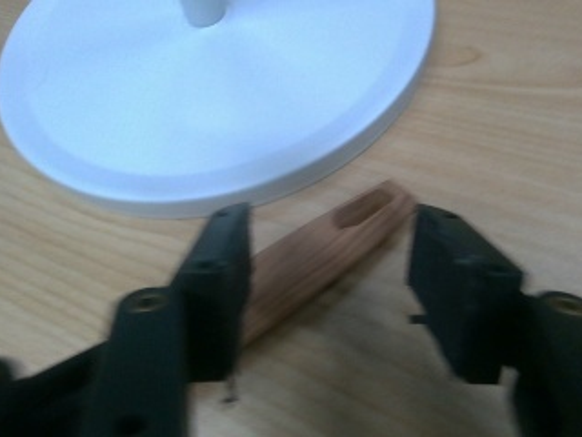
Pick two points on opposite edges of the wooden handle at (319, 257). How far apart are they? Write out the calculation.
Actual span ≈ 2.1 cm
Edge pixels: (299, 230), (335, 279)
Apparent span = √((335 − 299)² + (279 − 230)²) = 61 px
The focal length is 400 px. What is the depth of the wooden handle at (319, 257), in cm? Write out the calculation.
Distance = focal length × actual span / apparent span = 400 × 2.1 / 61 = 13.8 cm
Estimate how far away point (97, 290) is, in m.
0.144
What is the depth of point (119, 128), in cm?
16.6
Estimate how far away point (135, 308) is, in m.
0.069
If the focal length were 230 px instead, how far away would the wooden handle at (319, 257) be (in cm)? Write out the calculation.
Distance = focal length × actual span / apparent span = 230 × 2.1 / 61 = 7.9 cm
